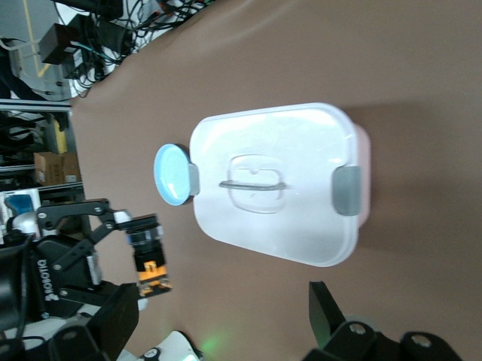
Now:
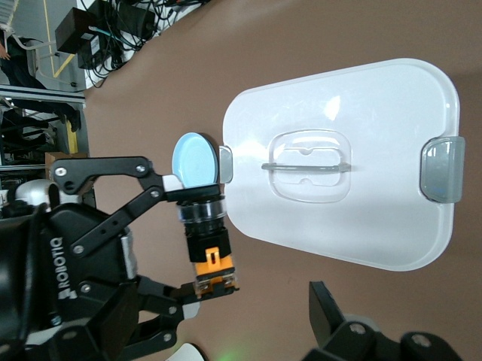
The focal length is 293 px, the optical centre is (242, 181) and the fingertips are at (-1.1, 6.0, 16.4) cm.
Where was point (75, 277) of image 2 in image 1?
[57, 286]
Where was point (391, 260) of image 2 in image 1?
[315, 258]
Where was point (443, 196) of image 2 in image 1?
[346, 211]
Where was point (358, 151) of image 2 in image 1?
[290, 174]
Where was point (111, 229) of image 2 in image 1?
[79, 252]
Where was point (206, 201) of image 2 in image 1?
[146, 228]
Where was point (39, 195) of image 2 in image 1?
[30, 224]
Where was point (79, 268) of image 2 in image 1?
[59, 279]
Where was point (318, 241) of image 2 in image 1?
[265, 243]
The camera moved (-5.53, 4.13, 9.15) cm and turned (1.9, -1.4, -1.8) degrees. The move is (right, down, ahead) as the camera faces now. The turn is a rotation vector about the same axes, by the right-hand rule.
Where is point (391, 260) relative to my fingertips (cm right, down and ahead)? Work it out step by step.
Match in image 1: (315, 258)
Lens distortion: small
Corrected for the turn = (315, 258) rotated by (-1.9, 1.4, 1.8) degrees = (321, 271)
Shift in x = 321 − 391 = -70 px
Pixels from centre = 321 − 242 = 79 px
Depth = (focal length × move right − pixels from centre × move ahead) / shift = (293 × (-5.53) − 79 × 9.15) / (-70) = (-1620.29 − 722.85) / (-70) = -2343.14 / (-70) = 33.5 cm
Right of the camera = (x − centre x) × depth / focal length = (391 − 242) × 33.5 / 293 = 17.0 cm
Down from the camera = (y − centre y) × depth / focal length = (260 − 181) × 33.5 / 293 = 9.0 cm
From the fingertips = (right, down, depth) − fingertips = (17.0, 9.0, 33.5) − (-1.1, 6.0, 16.4) = (18.1, 3.0, 17.1) cm
Between the fingers? no
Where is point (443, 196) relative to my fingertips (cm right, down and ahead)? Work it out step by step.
Match in image 1: (346, 211)
Lens distortion: small
Corrected for the turn = (346, 211) rotated by (-1.9, 1.4, 1.8) degrees = (353, 225)
Shift in x = 353 − 443 = -90 px
Pixels from centre = 353 − 242 = 111 px
Depth = (focal length × move right − pixels from centre × move ahead) / shift = (293 × (-5.53) − 111 × 9.15) / (-90) = (-1620.29 − 1015.65) / (-90) = -2635.94 / (-90) = 29.3 cm
Right of the camera ≈ 20.3 cm
Down from the camera ≈ 1.5 cm
From the fingertips = (right, down, depth) − fingertips = (20.3, 1.5, 29.3) − (-1.1, 6.0, 16.4) = (21.4, -4.5, 12.9) cm
Between the fingers? no
